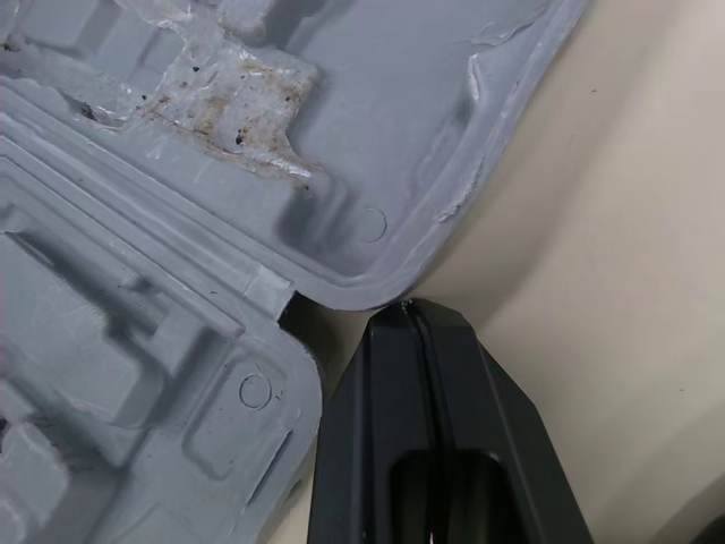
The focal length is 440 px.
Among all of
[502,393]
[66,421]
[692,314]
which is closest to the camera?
[502,393]

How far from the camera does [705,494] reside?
81 mm

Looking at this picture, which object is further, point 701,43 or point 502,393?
point 701,43

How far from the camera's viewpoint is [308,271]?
0.306 ft

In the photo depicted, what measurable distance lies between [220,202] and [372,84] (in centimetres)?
4.9

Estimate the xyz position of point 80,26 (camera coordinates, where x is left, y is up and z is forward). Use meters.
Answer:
(0.090, 0.077, 0.139)

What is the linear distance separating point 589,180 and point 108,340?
0.381 ft

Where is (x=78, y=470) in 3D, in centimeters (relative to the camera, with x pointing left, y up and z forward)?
(6.6, -4.6, 10.1)

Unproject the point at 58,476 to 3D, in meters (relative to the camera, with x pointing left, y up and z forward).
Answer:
(0.070, -0.046, 0.100)

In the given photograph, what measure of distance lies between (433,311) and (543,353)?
2.7 centimetres

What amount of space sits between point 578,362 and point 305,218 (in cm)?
6.7

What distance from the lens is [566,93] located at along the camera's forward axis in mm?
102

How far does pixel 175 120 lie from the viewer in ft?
0.392

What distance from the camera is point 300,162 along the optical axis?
0.363 feet

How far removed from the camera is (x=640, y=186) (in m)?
0.096

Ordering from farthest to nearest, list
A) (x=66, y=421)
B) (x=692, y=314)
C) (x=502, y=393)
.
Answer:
(x=66, y=421) → (x=692, y=314) → (x=502, y=393)

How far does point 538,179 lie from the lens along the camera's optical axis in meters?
0.100

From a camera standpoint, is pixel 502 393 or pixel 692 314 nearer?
pixel 502 393

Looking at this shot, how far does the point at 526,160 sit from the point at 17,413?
0.457ft

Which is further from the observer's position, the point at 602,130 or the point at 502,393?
the point at 602,130

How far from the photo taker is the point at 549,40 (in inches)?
3.88

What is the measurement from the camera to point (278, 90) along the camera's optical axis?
0.119 metres

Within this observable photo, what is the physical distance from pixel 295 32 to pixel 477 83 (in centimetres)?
5.5
